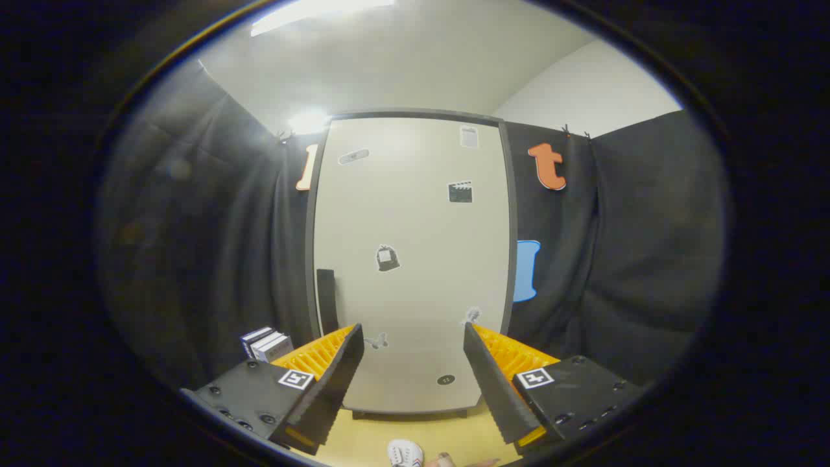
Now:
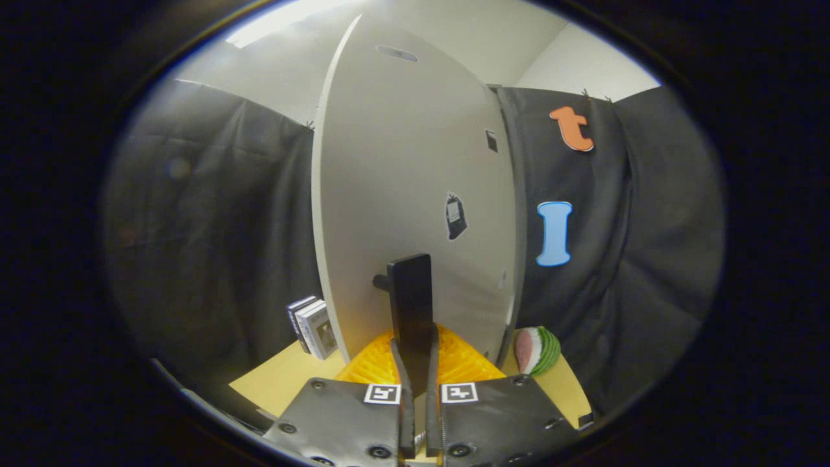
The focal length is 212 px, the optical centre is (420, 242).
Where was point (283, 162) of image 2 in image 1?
[244, 173]
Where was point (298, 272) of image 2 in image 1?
[250, 299]
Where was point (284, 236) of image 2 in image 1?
[241, 254]
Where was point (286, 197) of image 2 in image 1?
[246, 213]
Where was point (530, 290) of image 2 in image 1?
hidden
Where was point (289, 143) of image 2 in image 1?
[255, 152]
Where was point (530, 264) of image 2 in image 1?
hidden
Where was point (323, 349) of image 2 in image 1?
hidden
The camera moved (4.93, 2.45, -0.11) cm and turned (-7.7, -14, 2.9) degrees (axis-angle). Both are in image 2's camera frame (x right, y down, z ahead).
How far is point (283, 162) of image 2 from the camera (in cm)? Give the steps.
Match in image 1: (244, 173)
Lens distortion: too large to triangulate
Estimated depth ≈ 81.6 cm
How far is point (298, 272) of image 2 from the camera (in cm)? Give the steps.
Match in image 1: (250, 299)
Lens distortion: too large to triangulate
Estimated depth ≈ 90.6 cm
